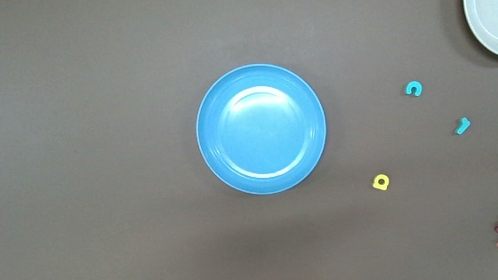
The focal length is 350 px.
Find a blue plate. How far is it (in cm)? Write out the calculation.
Position in the image: (261, 122)
Opposite edges: (261, 64), (261, 194)
Size in the image = 194 - 64 = 130 px
Physical size ~ 19.8 cm
Depth = focal length * physical size / size in the image = 350 * 19.8 / 130 = 53.3 cm
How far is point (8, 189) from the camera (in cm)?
55.4
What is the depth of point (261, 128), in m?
0.543
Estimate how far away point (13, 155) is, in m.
0.542
